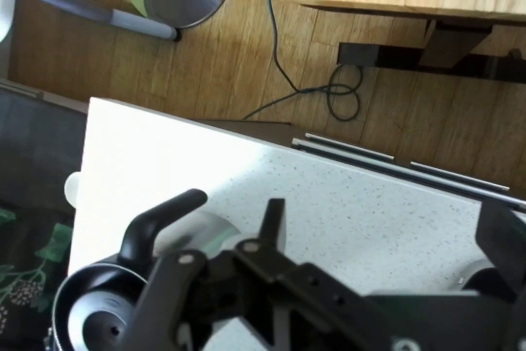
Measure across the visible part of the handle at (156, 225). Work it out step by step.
Physical size ≈ 9.7 cm
Opposite edges: (125, 263), (185, 191)
Size in pixels = √((185 − 125)² + (263 − 191)²) = 94 px
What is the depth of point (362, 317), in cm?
7.8
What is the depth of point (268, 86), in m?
1.387
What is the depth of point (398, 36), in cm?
125.9
